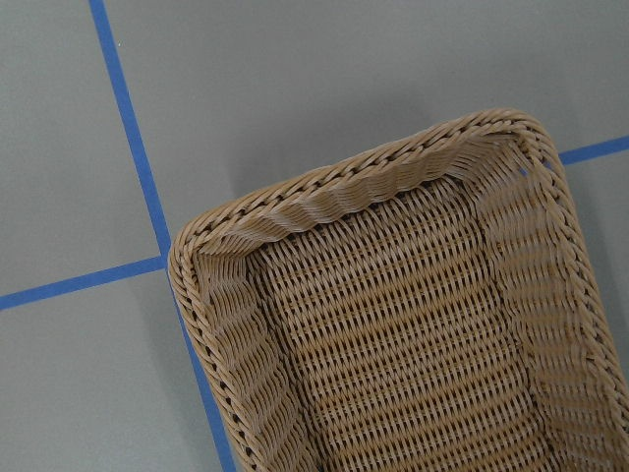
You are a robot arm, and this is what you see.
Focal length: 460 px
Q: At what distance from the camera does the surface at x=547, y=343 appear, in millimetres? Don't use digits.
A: three hundred sixteen millimetres
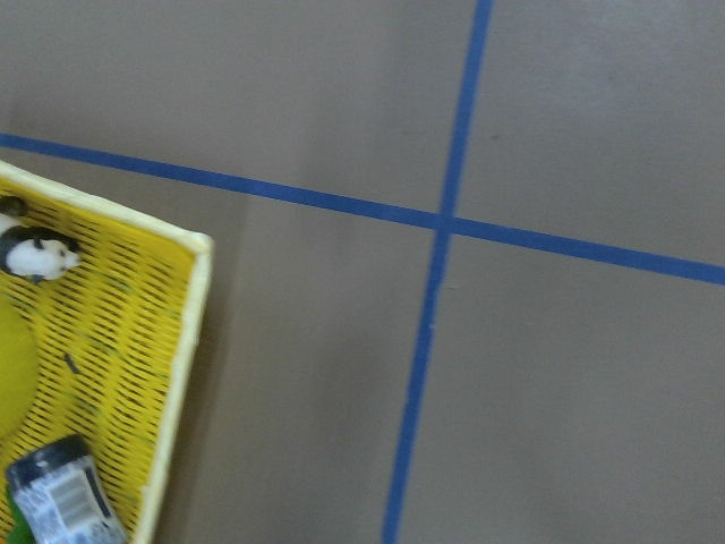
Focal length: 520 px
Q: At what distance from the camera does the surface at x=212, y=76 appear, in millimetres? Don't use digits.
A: three hundred sixty-three millimetres
